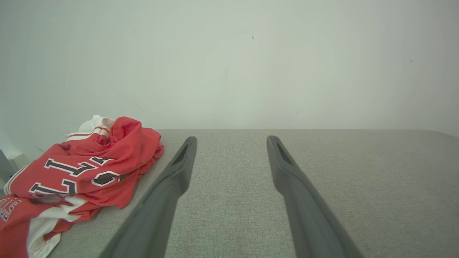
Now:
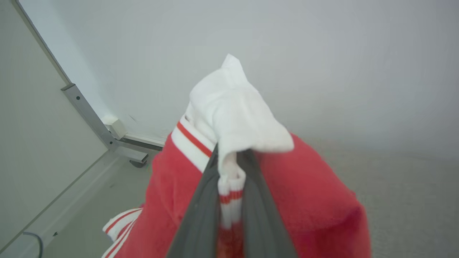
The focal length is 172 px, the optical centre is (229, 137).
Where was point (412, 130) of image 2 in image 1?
[259, 112]
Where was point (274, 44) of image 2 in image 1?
[166, 65]
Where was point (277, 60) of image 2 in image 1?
[170, 75]
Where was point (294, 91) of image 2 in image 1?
[185, 95]
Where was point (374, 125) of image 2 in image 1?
[238, 112]
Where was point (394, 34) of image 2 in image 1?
[228, 58]
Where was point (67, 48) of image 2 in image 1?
out of view
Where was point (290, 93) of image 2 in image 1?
[183, 97]
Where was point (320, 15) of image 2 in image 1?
[188, 48]
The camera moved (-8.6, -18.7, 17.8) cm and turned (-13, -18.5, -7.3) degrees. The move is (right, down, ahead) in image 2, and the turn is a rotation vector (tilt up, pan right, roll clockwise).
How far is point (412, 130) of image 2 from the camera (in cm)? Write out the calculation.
Match in image 1: (259, 112)
Lens distortion: too large to triangulate
Depth: about 36.8 cm
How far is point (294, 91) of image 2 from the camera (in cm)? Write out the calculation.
Match in image 1: (185, 95)
Lens distortion: small
Corrected for the turn = (185, 95) rotated by (13, 18.5, 7.3) degrees = (249, 50)
Parallax in x = 249 - 294 = -45 px
Pixels from centre = 249 - 229 = 20 px
Depth = (focal length * move right - pixels from centre * move ahead) / parallax = (172 * (-8.6) - 20 * 17.8) / (-45) = (-1479.2 - 356) / (-45) = -1835.2 / (-45) = 40.8 cm
